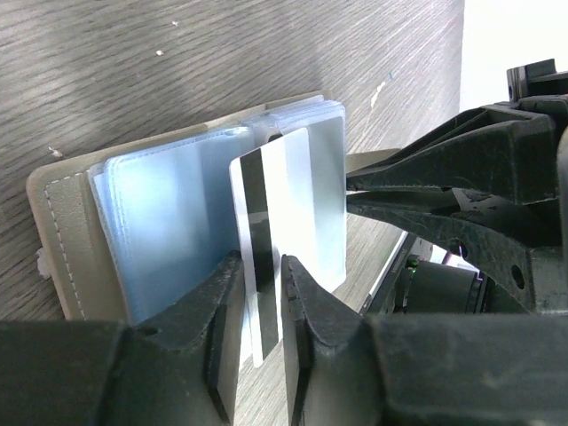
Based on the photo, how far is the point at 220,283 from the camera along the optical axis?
0.107 meters

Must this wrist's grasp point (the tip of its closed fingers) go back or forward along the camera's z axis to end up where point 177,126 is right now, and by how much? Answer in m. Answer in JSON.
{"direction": "back", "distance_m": 0.023}

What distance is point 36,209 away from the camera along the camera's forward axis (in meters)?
0.093

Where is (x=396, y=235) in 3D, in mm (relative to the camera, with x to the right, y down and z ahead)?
(103, 21, 358)

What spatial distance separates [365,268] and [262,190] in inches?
7.16

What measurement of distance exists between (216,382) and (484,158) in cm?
10.2

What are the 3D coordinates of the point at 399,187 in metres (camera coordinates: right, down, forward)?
(0.051, -0.011, 0.172)

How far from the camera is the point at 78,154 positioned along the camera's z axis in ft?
0.327

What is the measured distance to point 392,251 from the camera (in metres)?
0.356

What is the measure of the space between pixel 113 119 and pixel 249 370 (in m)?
0.134

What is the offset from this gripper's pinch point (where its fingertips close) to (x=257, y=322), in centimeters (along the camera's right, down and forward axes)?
(-0.1, 2.5, 0.2)

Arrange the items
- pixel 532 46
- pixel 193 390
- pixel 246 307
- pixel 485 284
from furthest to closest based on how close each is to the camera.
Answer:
1. pixel 532 46
2. pixel 485 284
3. pixel 246 307
4. pixel 193 390

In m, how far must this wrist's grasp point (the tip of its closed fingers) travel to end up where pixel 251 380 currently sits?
0.076

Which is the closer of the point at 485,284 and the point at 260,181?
the point at 260,181

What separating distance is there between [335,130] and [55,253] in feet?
0.424

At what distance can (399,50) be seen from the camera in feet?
0.962

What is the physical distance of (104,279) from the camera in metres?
0.111

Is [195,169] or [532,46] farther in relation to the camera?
[532,46]

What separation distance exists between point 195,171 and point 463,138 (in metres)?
0.090

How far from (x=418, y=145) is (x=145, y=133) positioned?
13.4cm

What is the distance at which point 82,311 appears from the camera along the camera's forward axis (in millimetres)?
106

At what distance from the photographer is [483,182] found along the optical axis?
0.125 m

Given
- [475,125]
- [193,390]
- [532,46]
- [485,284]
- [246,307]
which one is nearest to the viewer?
[193,390]

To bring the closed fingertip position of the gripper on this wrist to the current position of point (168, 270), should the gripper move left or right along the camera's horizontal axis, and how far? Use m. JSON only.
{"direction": "left", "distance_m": 0.028}

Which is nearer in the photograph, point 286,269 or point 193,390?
point 193,390

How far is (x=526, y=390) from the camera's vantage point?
31mm

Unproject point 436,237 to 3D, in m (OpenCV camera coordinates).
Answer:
(0.063, 0.010, 0.162)
